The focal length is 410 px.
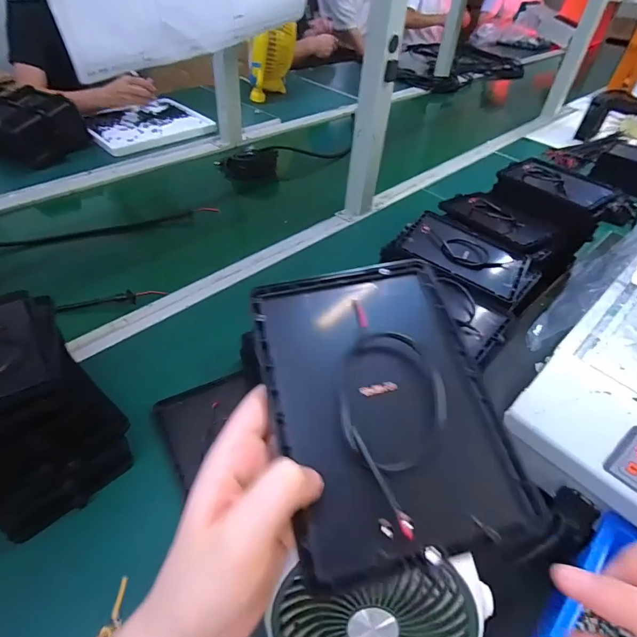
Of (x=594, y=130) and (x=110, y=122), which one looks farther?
(x=594, y=130)

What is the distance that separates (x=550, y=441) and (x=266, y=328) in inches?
10.41

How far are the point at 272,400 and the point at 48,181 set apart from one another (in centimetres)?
89.9

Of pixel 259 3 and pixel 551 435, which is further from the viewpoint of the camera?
pixel 259 3

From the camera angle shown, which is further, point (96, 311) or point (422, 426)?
point (96, 311)

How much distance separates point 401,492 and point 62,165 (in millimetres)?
1024

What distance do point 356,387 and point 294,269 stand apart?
528mm

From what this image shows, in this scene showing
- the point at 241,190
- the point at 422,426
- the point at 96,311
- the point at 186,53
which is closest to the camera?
the point at 422,426

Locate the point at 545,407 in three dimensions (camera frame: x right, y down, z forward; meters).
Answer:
(0.192, 0.075, 0.347)

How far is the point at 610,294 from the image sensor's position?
429 mm

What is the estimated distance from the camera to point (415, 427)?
217 mm

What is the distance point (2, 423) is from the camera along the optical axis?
1.062ft

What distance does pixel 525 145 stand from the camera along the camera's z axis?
1.275 meters

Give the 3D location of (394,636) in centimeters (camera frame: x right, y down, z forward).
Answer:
(4.7, 19.8, 25.6)

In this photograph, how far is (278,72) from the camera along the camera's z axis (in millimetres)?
1361

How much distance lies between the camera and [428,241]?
56.8cm

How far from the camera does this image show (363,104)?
70.9 cm

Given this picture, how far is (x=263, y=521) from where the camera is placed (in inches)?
6.40

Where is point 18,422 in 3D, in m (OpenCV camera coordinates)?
(-0.243, 0.084, 0.331)

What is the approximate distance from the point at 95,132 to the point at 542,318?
1078mm

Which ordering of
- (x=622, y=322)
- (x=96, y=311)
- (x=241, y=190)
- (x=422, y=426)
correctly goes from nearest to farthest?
(x=422, y=426) < (x=622, y=322) < (x=96, y=311) < (x=241, y=190)

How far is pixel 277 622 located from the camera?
10.35 inches

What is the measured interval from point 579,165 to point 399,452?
1281 millimetres
